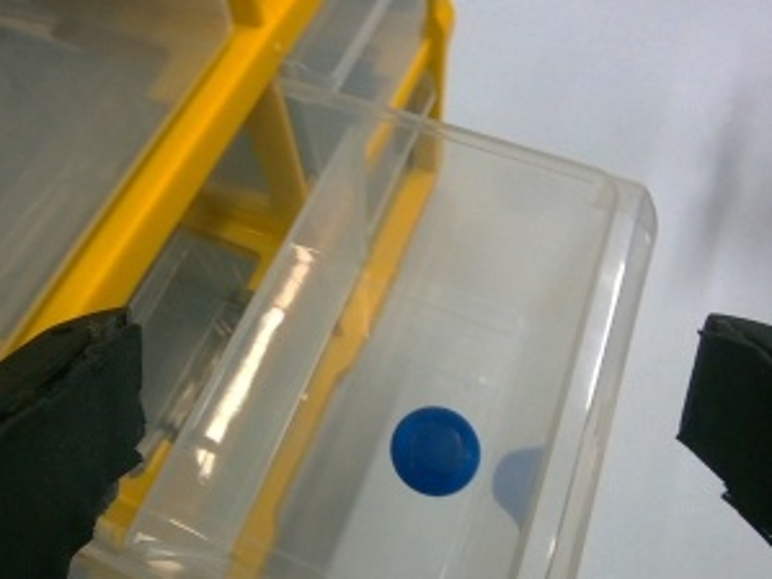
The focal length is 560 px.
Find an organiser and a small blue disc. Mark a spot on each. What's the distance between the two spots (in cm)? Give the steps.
Organiser: at (517, 303), depth ≈ 19.1 cm
Small blue disc: at (437, 445), depth ≈ 17.7 cm
Difference in the image plane ≈ 5.4 cm
Depth difference = 19.1 − 17.7 = 1.4 cm
Distance = √(difference in the image plane² + depth difference²) = √(5.4² + 1.4²) = 5.6 cm
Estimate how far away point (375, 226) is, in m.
0.186
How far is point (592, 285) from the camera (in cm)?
12.5
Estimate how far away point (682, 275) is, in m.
0.334
